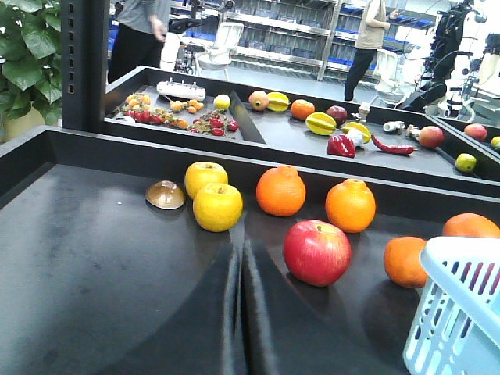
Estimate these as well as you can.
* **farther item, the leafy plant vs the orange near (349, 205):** the leafy plant
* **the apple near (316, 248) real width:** 9.5 cm
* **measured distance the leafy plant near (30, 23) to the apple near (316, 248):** 202.3 cm
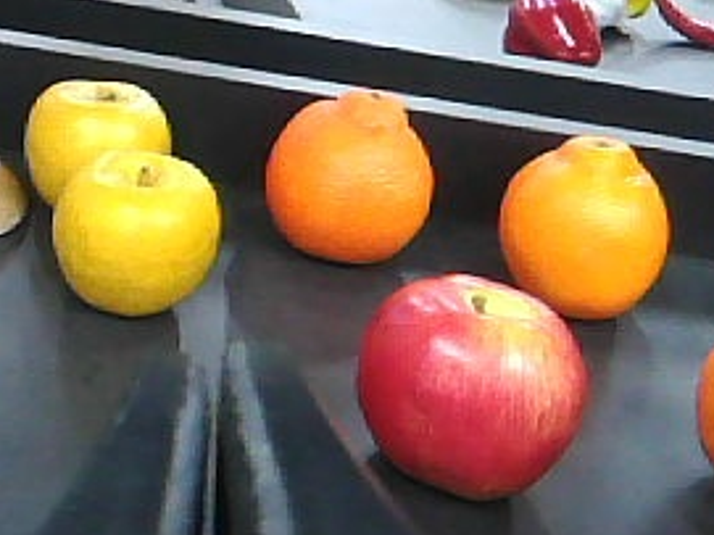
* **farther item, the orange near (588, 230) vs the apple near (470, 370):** the orange
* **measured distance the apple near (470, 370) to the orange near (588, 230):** 20.1 cm
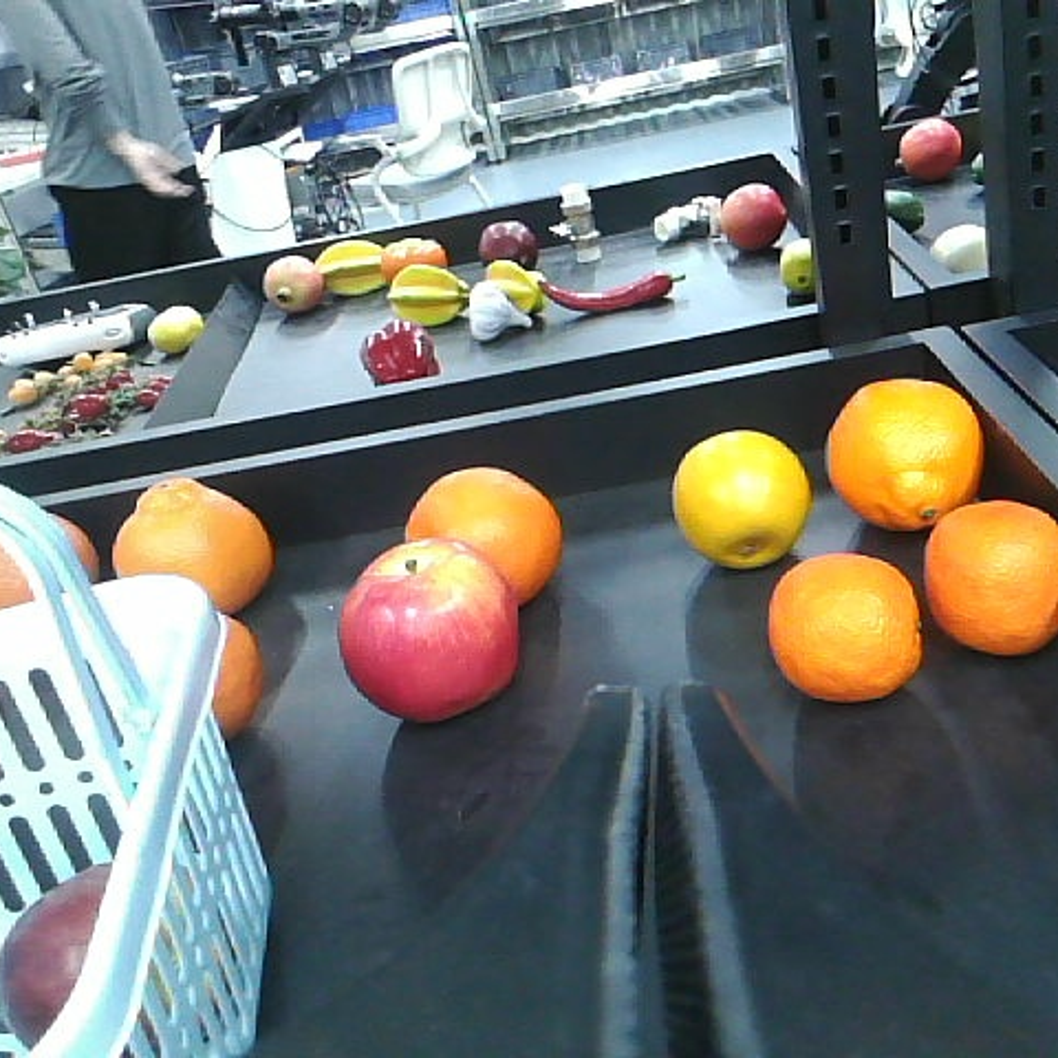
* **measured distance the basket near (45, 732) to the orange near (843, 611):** 35.4 cm
